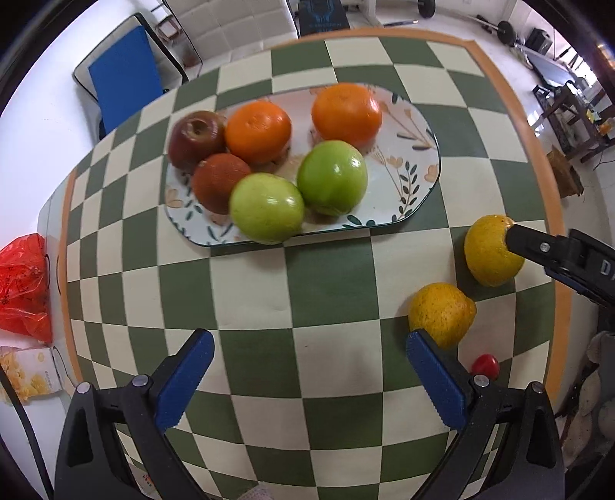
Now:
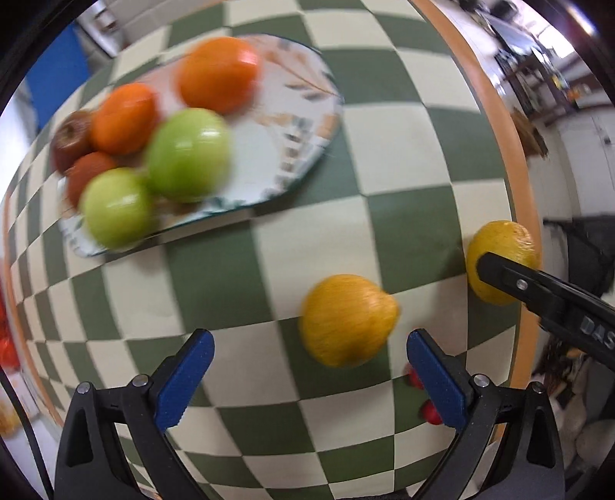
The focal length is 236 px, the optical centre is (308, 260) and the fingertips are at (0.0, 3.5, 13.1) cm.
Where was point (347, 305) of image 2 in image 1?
[445, 303]
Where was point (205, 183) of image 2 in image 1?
[352, 201]
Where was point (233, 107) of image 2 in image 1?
[362, 145]
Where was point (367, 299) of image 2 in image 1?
[457, 300]
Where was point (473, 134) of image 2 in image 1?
[523, 180]
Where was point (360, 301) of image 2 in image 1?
[453, 301]
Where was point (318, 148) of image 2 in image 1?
[428, 190]
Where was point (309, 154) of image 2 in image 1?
[419, 193]
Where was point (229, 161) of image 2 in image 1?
[365, 188]
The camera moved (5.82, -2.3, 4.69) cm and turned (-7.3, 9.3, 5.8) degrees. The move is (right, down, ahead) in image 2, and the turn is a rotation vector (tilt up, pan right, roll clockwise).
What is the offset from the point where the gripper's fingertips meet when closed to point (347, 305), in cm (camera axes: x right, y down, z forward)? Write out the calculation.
Same point in image 1: (445, 303)
Lens distortion: too large to triangulate
Estimated depth ≈ 12.1 cm
Right of the camera = (x − centre x) × depth / focal length = (347 − 308) × 12.1 / 236 = 2.0 cm
Down from the camera = (y − centre y) × depth / focal length = (305 − 260) × 12.1 / 236 = 2.3 cm
From the fingertips = (right, down, depth) − fingertips = (2.0, 2.3, 12.1) − (0.0, 3.5, 13.1) = (2.0, -1.2, -1.0) cm
Between the fingers? maybe
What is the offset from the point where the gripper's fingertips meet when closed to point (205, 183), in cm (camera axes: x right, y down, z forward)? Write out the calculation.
Same point in image 1: (352, 201)
Lens distortion: too large to triangulate
Estimated depth ≈ 12.2 cm
Right of the camera ≈ -6.0 cm
Down from the camera ≈ -4.5 cm
From the fingertips = (right, down, depth) − fingertips = (-6.0, -4.5, 12.2) − (0.0, 3.5, 13.1) = (-6.0, -8.0, -0.9) cm
Between the fingers? no
